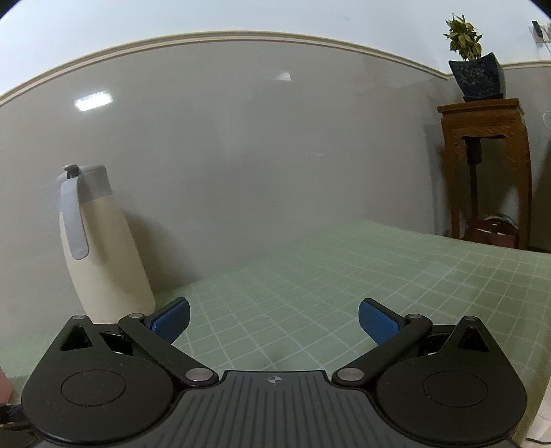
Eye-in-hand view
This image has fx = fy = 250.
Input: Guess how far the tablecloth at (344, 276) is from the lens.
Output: 39.6cm
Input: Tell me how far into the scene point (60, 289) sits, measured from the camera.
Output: 39.8cm
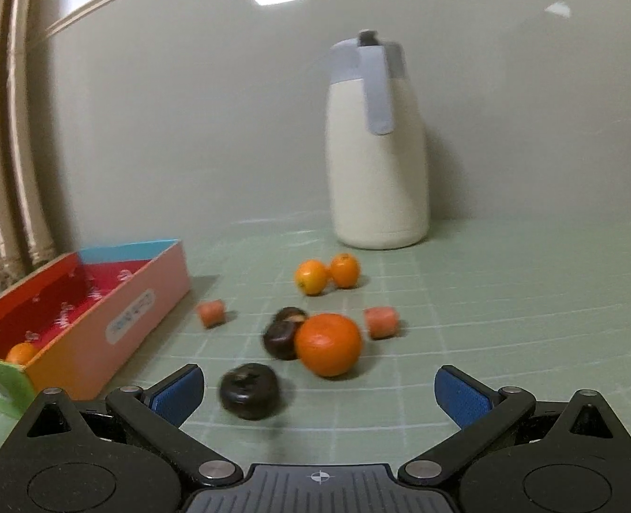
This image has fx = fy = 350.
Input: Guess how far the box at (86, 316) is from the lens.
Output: 20.4cm
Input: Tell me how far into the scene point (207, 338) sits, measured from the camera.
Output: 27.6cm
